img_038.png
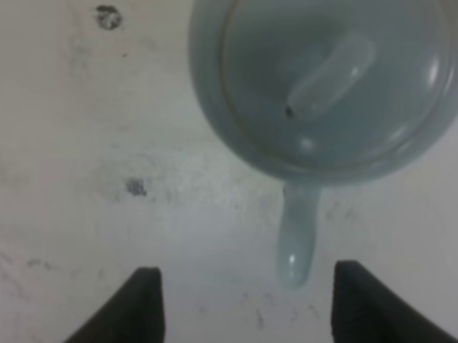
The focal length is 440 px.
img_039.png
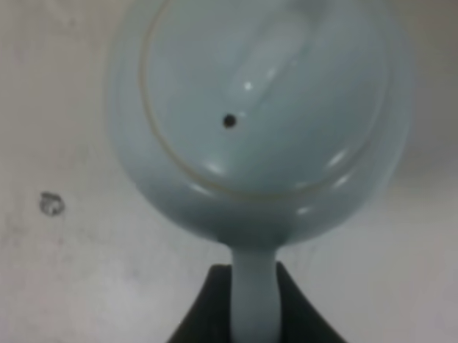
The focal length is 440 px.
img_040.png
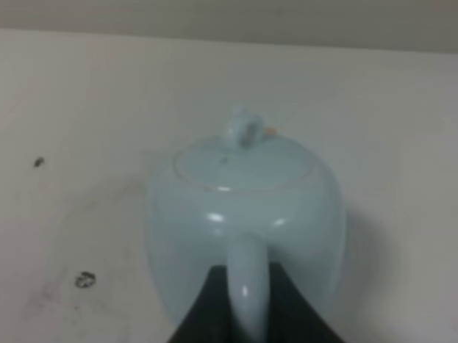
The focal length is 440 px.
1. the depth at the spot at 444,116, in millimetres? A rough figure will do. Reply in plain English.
Relative to the camera, the spot at 444,116 sits at a depth of 288 millimeters.
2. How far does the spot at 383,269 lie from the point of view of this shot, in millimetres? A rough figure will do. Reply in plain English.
Seen from the camera, the spot at 383,269 lies at a depth of 202 millimeters.
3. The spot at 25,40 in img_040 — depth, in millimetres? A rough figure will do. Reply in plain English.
Seen from the camera, the spot at 25,40 in img_040 lies at a depth of 474 millimeters.
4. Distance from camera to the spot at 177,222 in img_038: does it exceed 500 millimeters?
no
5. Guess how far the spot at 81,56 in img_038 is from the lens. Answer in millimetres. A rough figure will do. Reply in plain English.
The range from the camera to the spot at 81,56 in img_038 is 178 millimeters.
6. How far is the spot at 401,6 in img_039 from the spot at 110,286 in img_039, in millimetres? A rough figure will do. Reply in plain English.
The direct distance between the spot at 401,6 in img_039 and the spot at 110,286 in img_039 works out to 148 millimeters.
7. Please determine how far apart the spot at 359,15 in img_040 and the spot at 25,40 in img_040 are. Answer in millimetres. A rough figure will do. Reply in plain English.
Between the spot at 359,15 in img_040 and the spot at 25,40 in img_040, the distance is 339 millimeters.
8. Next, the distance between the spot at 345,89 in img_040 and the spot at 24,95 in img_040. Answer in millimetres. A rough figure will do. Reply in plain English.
The distance from the spot at 345,89 in img_040 to the spot at 24,95 in img_040 is 258 millimeters.
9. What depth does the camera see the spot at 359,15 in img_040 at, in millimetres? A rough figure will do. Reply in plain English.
The estimated depth of the spot at 359,15 in img_040 from the camera is 387 millimeters.
